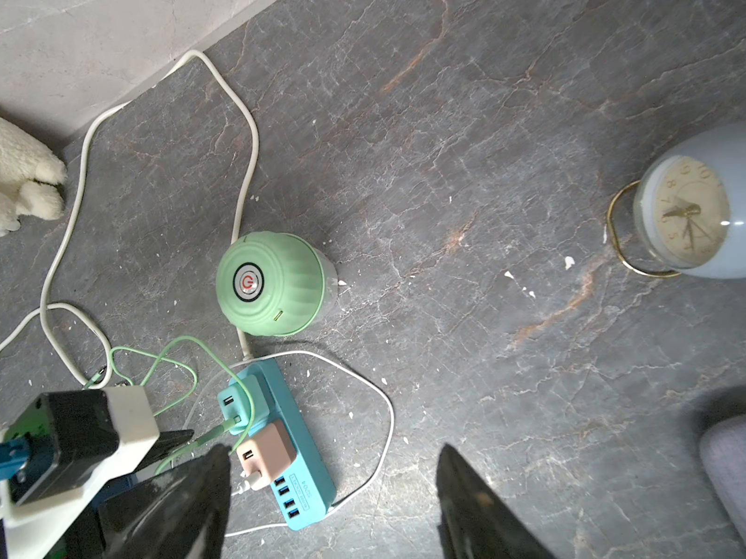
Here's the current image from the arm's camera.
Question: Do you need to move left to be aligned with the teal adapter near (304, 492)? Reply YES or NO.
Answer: YES

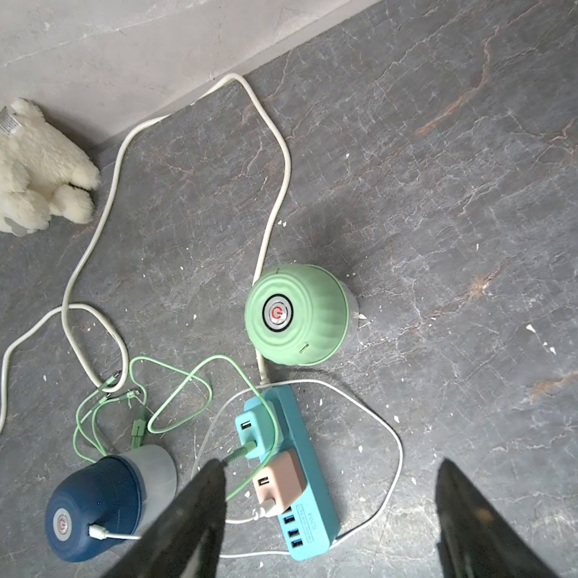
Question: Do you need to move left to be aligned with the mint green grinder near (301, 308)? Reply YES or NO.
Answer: YES

